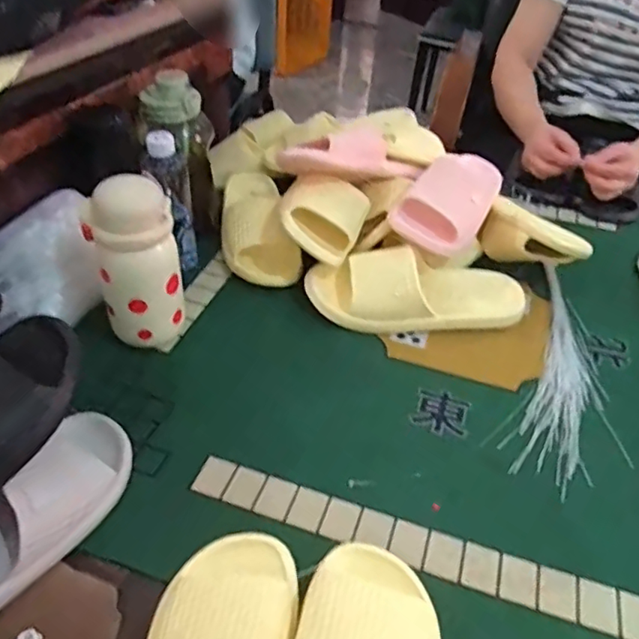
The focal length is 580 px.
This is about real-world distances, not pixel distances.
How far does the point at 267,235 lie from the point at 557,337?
39.7 cm

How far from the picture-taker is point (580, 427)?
23.65 inches

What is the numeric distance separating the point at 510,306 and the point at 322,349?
0.26 meters

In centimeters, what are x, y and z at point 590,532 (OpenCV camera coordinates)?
(24.0, 18.9, 51.0)

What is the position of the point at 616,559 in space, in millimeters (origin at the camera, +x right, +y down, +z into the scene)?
(253, 204, 490)

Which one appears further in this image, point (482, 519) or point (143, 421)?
point (143, 421)

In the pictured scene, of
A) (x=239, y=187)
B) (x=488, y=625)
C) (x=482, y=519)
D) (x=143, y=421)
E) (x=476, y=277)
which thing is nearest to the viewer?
(x=488, y=625)

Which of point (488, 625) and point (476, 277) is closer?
point (488, 625)

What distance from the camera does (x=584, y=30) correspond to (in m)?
1.14

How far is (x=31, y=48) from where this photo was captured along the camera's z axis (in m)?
0.64

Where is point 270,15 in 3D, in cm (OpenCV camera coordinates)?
(-12.5, -77.2, 146.0)

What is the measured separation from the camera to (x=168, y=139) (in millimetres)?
696

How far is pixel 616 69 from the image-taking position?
111.7 cm

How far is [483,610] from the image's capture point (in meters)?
0.45

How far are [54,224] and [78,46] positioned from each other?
0.732 ft

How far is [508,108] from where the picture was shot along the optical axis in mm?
1112

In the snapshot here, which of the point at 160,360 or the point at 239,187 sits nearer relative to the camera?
the point at 160,360

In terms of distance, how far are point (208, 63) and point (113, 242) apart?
0.53 meters

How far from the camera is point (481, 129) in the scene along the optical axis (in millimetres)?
1449

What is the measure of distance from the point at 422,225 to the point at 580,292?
0.27m

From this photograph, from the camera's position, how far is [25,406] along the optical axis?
0.44 m

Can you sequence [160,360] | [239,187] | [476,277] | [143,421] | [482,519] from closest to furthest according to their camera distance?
[482,519]
[143,421]
[160,360]
[476,277]
[239,187]

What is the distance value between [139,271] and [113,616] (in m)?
0.33
